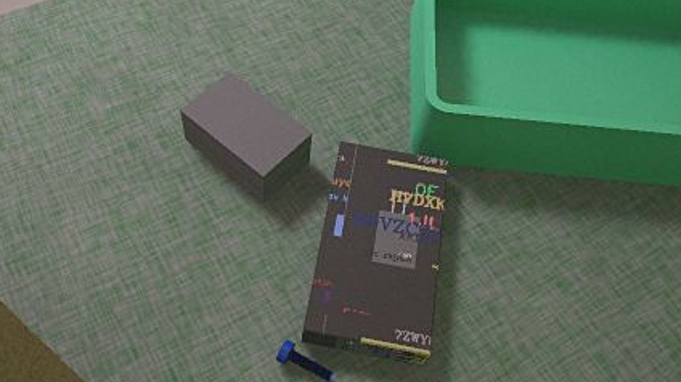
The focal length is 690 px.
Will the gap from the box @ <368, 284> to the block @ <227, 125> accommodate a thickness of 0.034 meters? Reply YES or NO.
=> NO
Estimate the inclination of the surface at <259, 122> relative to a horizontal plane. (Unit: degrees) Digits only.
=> 0
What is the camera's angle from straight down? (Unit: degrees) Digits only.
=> 31
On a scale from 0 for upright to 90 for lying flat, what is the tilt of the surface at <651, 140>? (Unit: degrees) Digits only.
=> 1
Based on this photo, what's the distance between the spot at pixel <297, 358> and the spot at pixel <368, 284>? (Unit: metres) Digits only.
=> 0.050
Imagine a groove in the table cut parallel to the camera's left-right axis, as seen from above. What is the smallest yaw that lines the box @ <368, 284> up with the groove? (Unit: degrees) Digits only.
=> 81
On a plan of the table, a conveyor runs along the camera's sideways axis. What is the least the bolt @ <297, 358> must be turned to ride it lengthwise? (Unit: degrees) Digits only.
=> 27
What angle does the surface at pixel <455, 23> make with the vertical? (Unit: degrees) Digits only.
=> 90
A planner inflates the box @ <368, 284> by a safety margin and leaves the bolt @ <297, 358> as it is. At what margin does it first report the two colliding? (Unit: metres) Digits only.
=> 0.004
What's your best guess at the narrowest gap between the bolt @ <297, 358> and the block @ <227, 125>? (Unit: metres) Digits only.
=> 0.082
